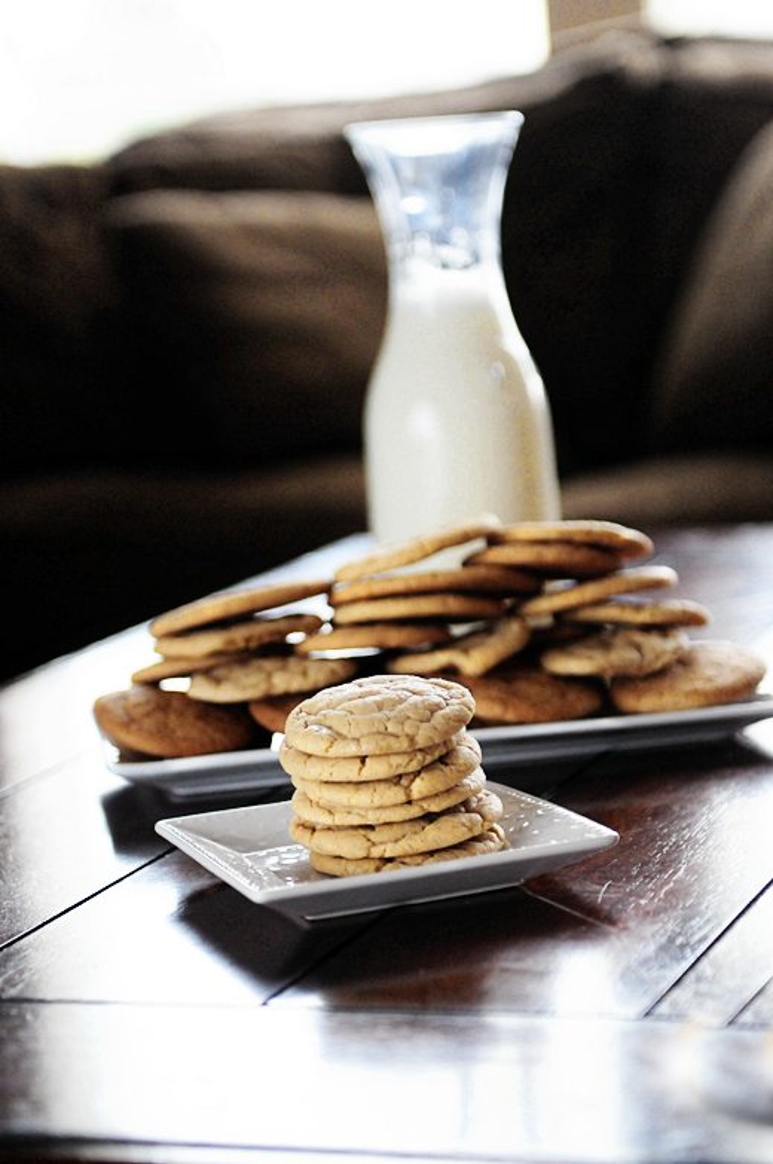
Q1. What's the range from the camera to the glass milk carafe at <449, 335> (cm)? Answer in JSON.
A1. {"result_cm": 142.6}

Q2. how long is the white rectangular platter at <321, 897> actually, not in the image
[cm] Answer in JSON.
A2. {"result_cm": 16.7}

Q3. Please determine how far apart the white rectangular platter at <321, 897> and the glass milk carafe at <449, 335> are. [cm] Answer in JSON.
A3. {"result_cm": 56.3}

Q4. What length does the cookie at <402, 831> have (cm)? Answer in JSON.
A4. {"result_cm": 7.5}

Q5. Could you tell me how long the golden brown cookie at <439, 583> is in the real world (cm)? Answer in JSON.
A5. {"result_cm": 9.1}

